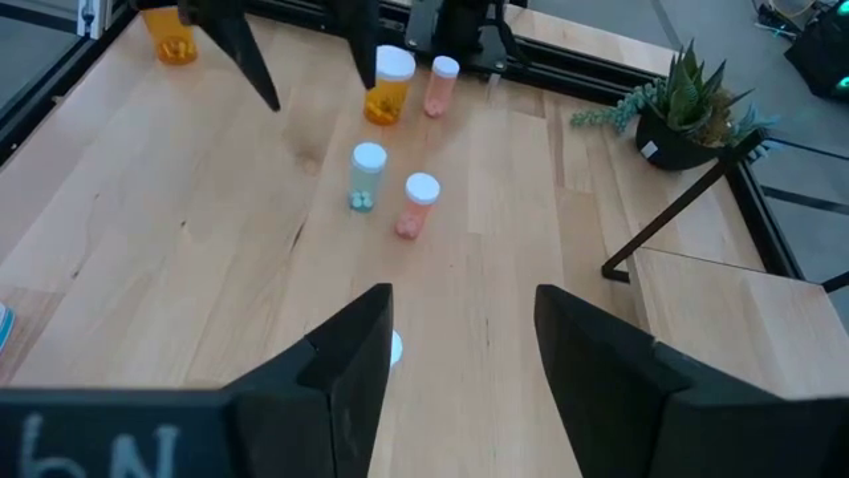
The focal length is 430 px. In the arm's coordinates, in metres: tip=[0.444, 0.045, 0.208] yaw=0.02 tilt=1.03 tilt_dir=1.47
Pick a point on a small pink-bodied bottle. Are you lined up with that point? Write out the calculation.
Small pink-bodied bottle: pixel (446, 67)
Where the gripper would land, going straight down: (372, 465)
Offset right in the picture ≈ 0.039 m
Offset up in the picture ≈ 0.349 m
Picture right, in the arm's axes = (cos(yaw), sin(yaw)) = (cos(0.02), sin(0.02)) = (1.000, 0.020)
Picture up, in the arm's axes = (-sin(yaw), cos(yaw)) = (-0.020, 1.000)
Move = offset right × picture right + offset up × picture up = 0.039 × (1.000, 0.020) + 0.349 × (-0.020, 1.000) = (0.032, 0.350) m
Target = tip + move = (0.444, 0.045) + (0.032, 0.350) = (0.476, 0.395) m
Distance to move = √(0.032² + 0.350²) = 0.351 m
Lined up (within 0.02 m)? 0.351 ≥ 0.02, so no
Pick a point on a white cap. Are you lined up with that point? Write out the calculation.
White cap: pixel (422, 185)
Where the gripper would land, going straight down: (372, 465)
Offset right in the picture ≈ 0.017 m
Offset up in the picture ≈ 0.184 m
Picture right, in the arm's axes = (cos(yaw), sin(yaw)) = (cos(0.02), sin(0.02)) = (1.000, 0.020)
Picture up, in the arm's axes = (-sin(yaw), cos(yaw)) = (-0.020, 1.000)
Move = offset right × picture right + offset up × picture up = 0.017 × (1.000, 0.020) + 0.184 × (-0.020, 1.000) = (0.013, 0.184) m
Target = tip + move = (0.444, 0.045) + (0.013, 0.184) = (0.457, 0.229) m
Distance to move = √(0.013² + 0.184²) = 0.184 m
Lined up (within 0.02 m)? 0.184 ≥ 0.02, so no
